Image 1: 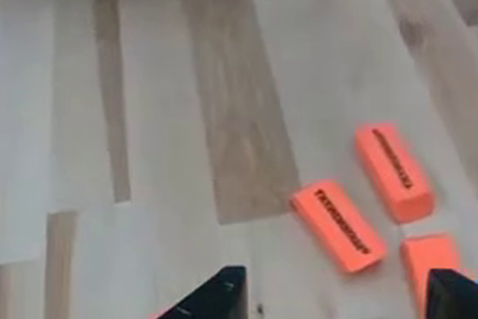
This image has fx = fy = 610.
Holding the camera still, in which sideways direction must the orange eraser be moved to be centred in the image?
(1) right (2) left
2
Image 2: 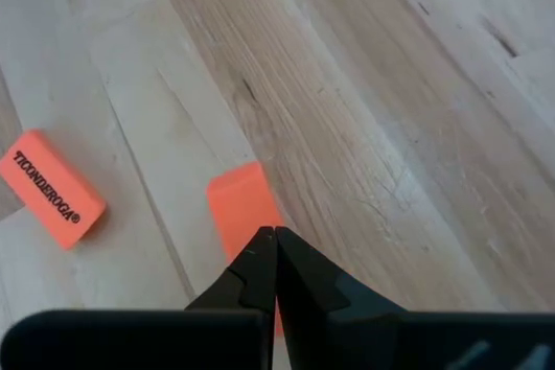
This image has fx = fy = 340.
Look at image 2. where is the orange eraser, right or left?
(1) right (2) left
2
